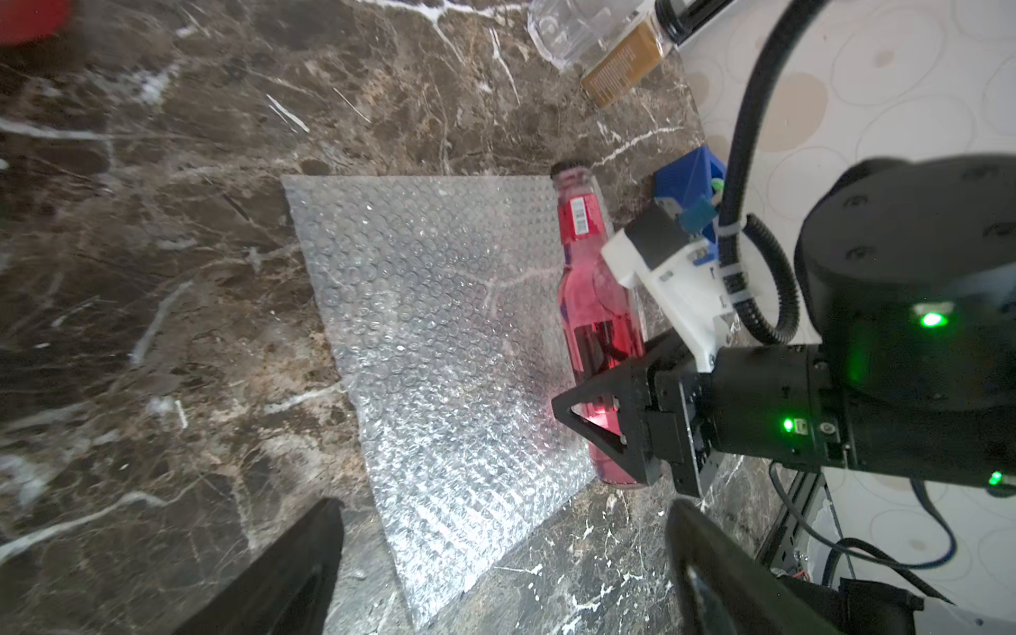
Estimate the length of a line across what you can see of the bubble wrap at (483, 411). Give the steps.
Physical size: about 25.6 cm
Edge pixels: (415, 177), (521, 540)
Apparent size = sqrt((521 - 415)^2 + (540 - 177)^2) = 378 px
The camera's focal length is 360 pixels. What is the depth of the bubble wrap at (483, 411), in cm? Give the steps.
Depth = focal length * physical size / apparent size = 360 * 25.6 / 378 = 24.4 cm
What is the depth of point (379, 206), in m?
0.236
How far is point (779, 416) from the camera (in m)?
0.171
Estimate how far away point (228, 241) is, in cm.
18.7
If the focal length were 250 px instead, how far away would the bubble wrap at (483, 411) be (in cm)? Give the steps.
Depth = focal length * physical size / apparent size = 250 * 25.6 / 378 = 16.9 cm
